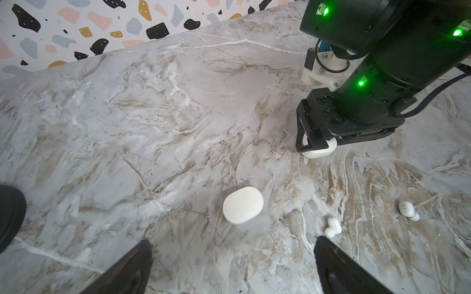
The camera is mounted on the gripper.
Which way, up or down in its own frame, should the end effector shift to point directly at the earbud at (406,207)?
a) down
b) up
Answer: a
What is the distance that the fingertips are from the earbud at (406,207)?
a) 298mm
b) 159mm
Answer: a
